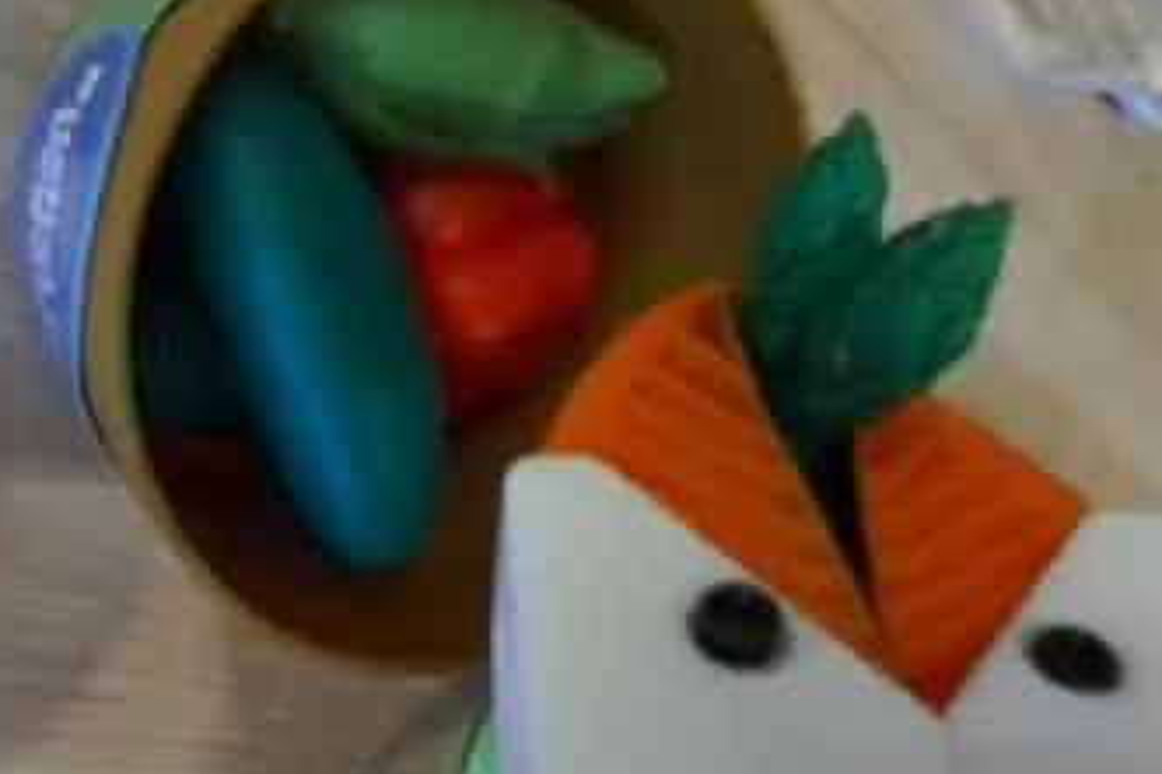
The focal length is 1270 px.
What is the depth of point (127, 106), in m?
0.178
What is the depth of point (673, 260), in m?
0.268
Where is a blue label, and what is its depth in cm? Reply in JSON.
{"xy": [68, 138], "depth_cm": 20.0}
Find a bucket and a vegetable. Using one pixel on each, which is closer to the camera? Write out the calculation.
Bucket: at (677, 180), depth ≈ 26.3 cm
Vegetable: at (288, 232), depth ≈ 18.5 cm
Comparison: 18.5 < 26.3
Answer: vegetable
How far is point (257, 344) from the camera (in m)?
0.190
